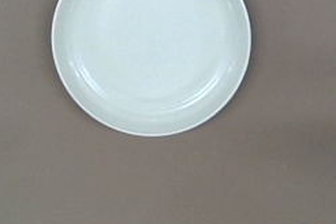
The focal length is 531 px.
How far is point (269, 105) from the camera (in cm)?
56.3
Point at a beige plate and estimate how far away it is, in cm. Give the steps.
Location: (152, 37)
Edge pixels: (51, 38), (251, 38)
Size in pixels = 251 − 51 = 200 px
Actual size ≈ 20.0 cm
Depth = focal length × actual size ÷ size in pixels = 531 × 20.0 ÷ 200 = 53.1 cm
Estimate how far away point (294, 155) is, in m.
0.574
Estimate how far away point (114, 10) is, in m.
0.538
